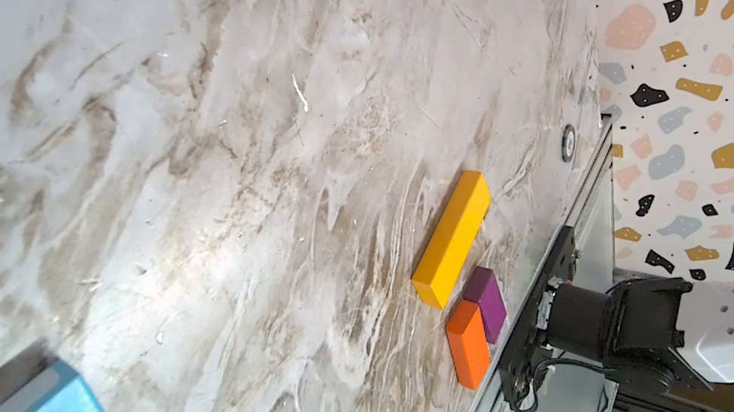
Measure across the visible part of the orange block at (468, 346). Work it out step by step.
Actual size ≈ 6.6 cm
Edge pixels: (459, 303), (477, 388)
Apparent size = sqrt((477 - 459)^2 + (388 - 303)^2) = 87 px
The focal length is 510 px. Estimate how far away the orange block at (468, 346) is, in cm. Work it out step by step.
Depth = focal length * actual size / apparent size = 510 * 6.6 / 87 = 38.7 cm
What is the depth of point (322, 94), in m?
0.24
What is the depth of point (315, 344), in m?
0.26
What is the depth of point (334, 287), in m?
0.26
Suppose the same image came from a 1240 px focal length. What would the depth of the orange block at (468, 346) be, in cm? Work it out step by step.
Depth = focal length * actual size / apparent size = 1240 * 6.6 / 87 = 94.1 cm
